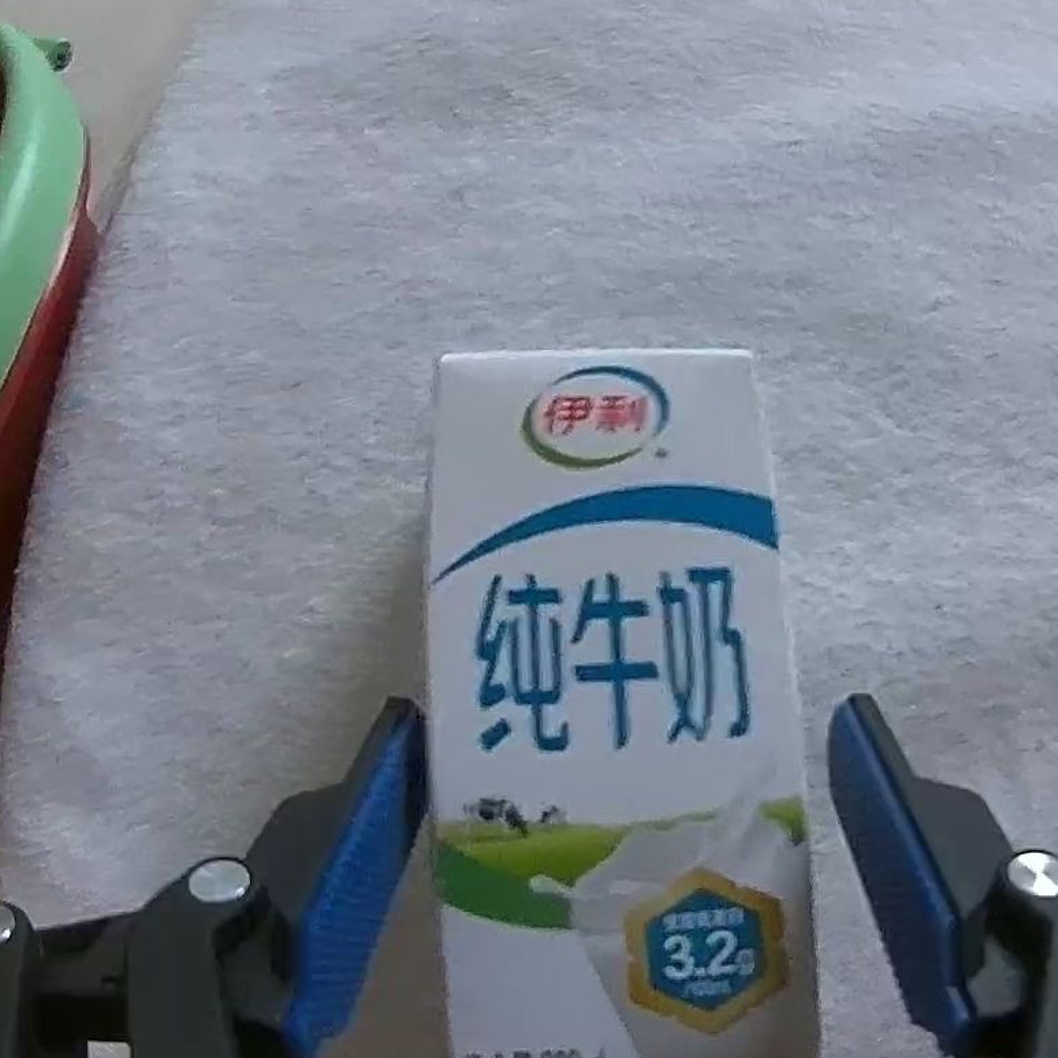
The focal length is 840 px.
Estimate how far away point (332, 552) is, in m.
0.150
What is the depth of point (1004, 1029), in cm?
6.1
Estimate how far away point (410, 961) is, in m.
0.129
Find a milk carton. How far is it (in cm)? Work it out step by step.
Position in the image: (613, 701)
Edge pixels: (430, 727), (797, 708)
Apparent size = √((797 − 430)² + (727 − 708)²) = 367 px
Physical size ≈ 4.7 cm
Depth = focal length × physical size / apparent size = 840 × 4.7 / 367 = 10.8 cm
